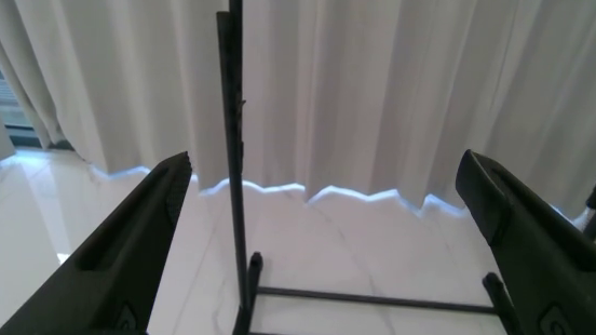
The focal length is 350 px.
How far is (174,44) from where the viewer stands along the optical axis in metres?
1.16

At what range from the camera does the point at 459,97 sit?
1.16 m

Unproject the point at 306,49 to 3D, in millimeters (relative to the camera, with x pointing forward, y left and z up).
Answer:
(1132, -28, 380)

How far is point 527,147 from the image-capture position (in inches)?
49.25

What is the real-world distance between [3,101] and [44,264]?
32.78 inches

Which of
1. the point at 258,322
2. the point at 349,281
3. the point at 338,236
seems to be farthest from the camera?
the point at 338,236

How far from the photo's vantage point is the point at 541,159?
126.6 centimetres

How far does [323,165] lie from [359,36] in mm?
477

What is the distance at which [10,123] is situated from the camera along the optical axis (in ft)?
4.91

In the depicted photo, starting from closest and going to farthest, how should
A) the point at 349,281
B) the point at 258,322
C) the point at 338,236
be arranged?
the point at 258,322 → the point at 349,281 → the point at 338,236

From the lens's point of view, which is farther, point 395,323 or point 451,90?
point 451,90

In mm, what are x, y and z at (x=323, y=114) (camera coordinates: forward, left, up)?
(1224, -90, 185)

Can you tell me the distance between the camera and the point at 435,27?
1077 mm

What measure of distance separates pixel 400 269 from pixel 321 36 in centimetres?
76.8

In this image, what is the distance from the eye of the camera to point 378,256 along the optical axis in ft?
3.74

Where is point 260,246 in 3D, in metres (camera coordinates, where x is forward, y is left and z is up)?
(1.147, 0.120, -0.261)

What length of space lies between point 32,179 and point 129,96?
52.1 centimetres

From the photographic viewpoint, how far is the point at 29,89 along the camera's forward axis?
52.65 inches

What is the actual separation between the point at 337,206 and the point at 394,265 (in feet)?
1.06

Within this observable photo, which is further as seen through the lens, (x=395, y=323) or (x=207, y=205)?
(x=207, y=205)

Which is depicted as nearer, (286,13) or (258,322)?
(258,322)

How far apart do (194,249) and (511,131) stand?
1.15 metres

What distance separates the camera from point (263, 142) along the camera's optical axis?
4.282 ft
